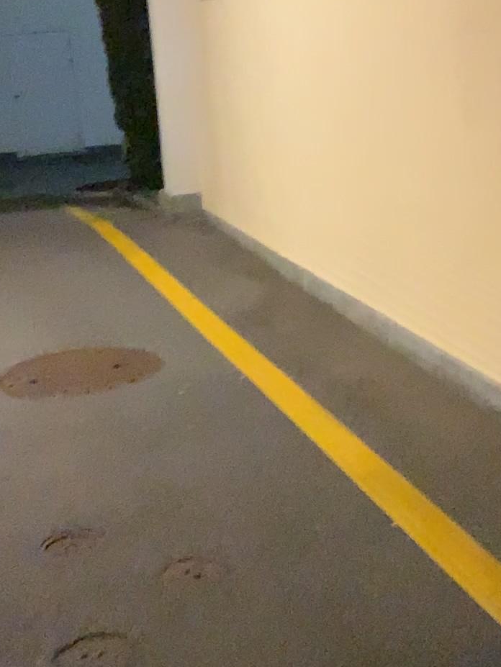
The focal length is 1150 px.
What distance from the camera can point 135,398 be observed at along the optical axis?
479 cm

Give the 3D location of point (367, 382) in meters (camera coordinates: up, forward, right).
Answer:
(-0.20, 4.75, 0.48)

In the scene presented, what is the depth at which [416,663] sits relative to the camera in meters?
2.75

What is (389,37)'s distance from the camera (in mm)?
4895

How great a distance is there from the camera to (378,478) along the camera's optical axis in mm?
3796

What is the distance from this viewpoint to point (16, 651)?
9.72ft

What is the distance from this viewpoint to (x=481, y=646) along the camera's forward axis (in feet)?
9.16

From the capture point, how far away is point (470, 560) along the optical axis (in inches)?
126

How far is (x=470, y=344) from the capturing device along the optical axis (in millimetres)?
4563

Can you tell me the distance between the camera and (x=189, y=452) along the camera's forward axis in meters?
4.17
